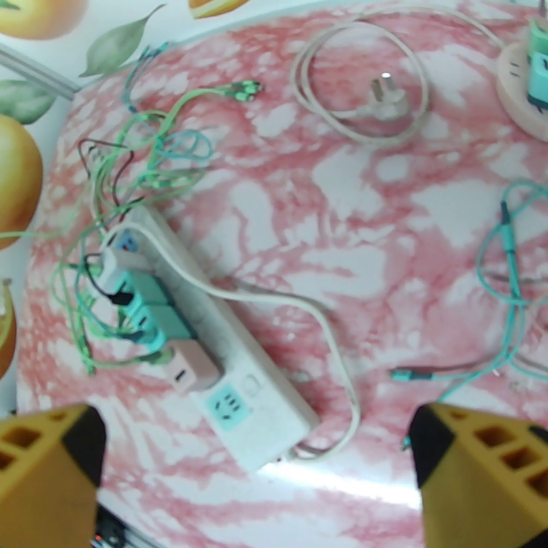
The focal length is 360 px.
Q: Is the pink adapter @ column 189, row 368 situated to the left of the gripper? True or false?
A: True
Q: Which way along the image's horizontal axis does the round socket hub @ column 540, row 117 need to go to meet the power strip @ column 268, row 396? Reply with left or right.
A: left
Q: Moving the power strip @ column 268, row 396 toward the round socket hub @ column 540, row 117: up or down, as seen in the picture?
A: up
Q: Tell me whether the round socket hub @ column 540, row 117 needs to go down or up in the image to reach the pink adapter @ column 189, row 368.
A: down
